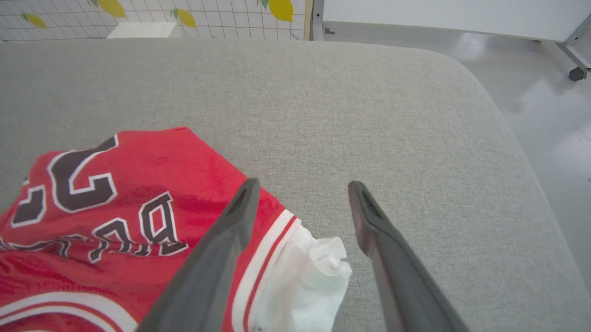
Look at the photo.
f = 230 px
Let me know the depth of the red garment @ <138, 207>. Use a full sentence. The distance from the camera to the red garment @ <138, 207> is 16.9 centimeters.
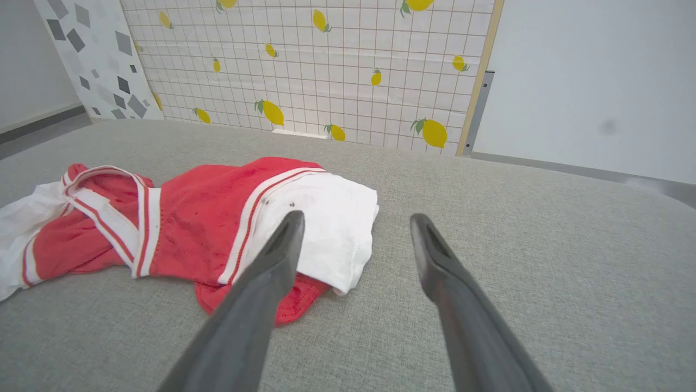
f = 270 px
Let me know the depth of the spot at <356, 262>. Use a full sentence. The distance from the camera to the spot at <356, 262> is 20.2 centimeters.
